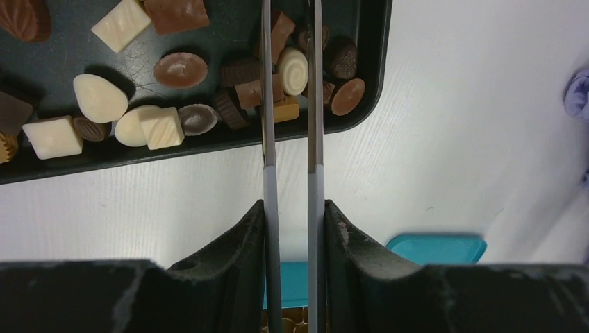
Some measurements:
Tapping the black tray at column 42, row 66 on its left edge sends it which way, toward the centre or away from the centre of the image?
toward the centre
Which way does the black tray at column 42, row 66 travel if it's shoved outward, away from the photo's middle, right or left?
left
